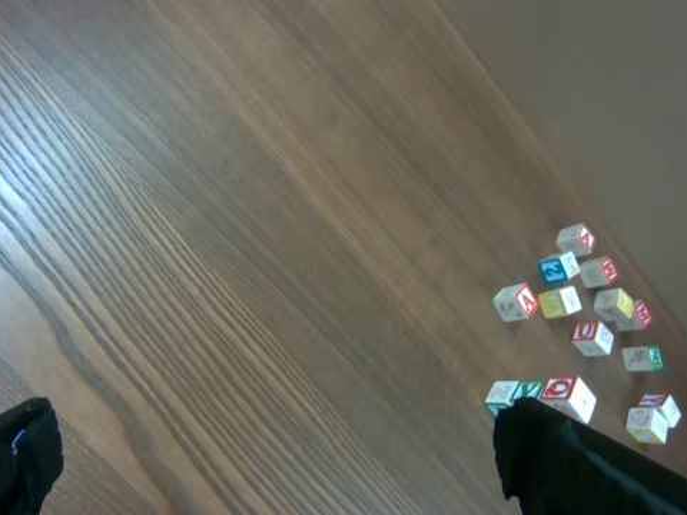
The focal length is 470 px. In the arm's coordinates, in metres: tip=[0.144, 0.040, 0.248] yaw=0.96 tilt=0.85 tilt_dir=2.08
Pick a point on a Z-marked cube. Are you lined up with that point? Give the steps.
Z-marked cube: at (566, 395)
Where the gripper would land if lowered straight down: (115, 402)
Offset right in the image ~ 0.373 m
Offset up in the image ~ 0.007 m
Image right, in the arm's axes = (cos(yaw), sin(yaw)) = (cos(0.96), sin(0.96)) = (0.574, 0.819)
Image up, in the arm's axes = (-sin(yaw), cos(yaw)) = (-0.819, 0.574)
Move = offset right * image right + offset up * image up = 0.373 * (0.574, 0.819) + 0.007 * (-0.819, 0.574) = (0.208, 0.310) m
New position = tip + move = (0.144, 0.040) + (0.208, 0.310) = (0.352, 0.350) m
Length of the move = sqrt(0.208**2 + 0.310**2) = 0.373 m
Lined up (within 0.02 m)? 0.373 >= 0.02, so no
